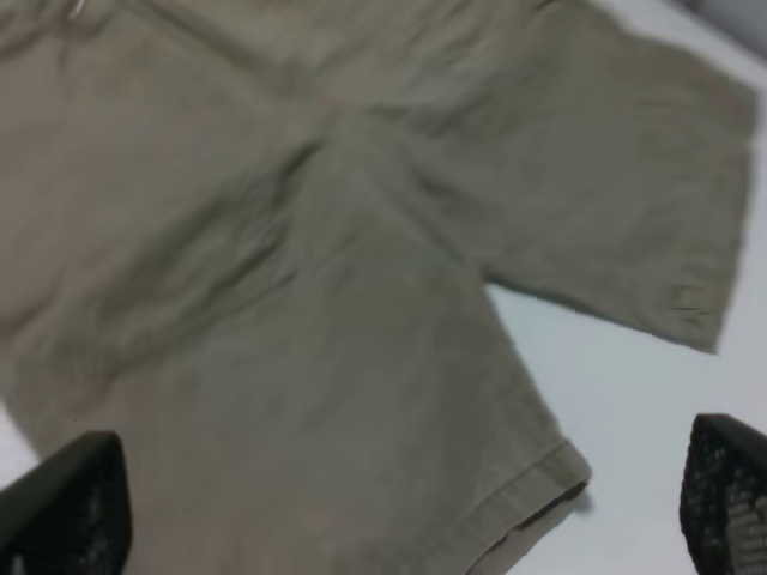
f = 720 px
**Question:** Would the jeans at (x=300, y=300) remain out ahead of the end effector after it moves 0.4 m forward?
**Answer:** no

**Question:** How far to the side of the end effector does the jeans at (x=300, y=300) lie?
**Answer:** 0.048 m to the left

